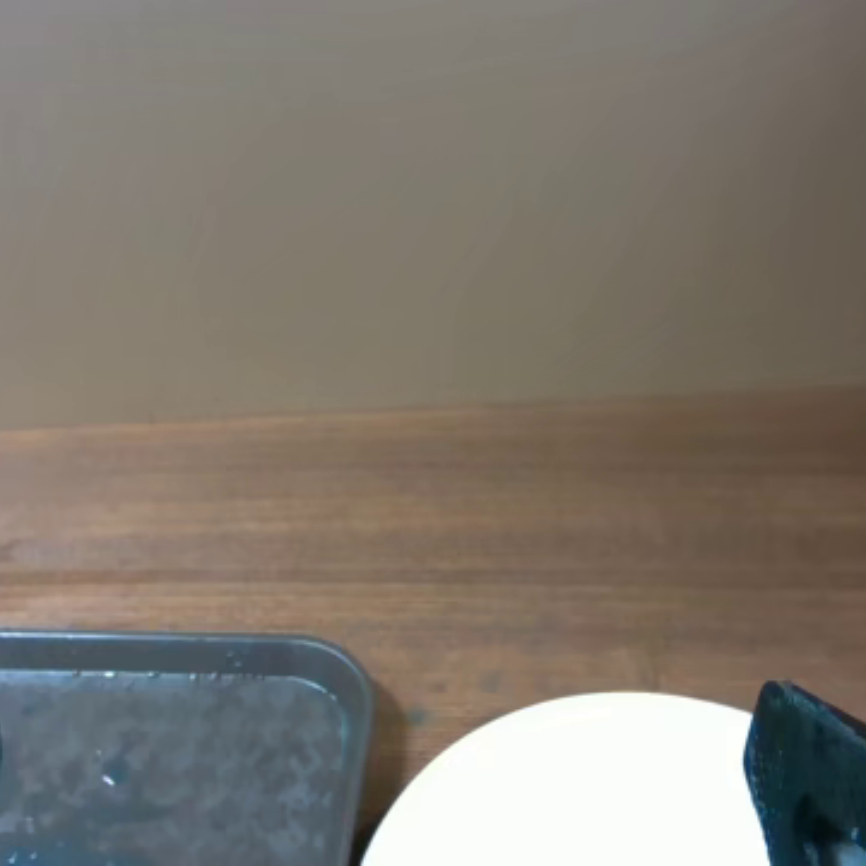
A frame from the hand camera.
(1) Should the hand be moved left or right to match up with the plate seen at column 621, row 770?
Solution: Right.
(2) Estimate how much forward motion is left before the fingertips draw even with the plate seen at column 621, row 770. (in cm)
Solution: 13.4 centimeters.
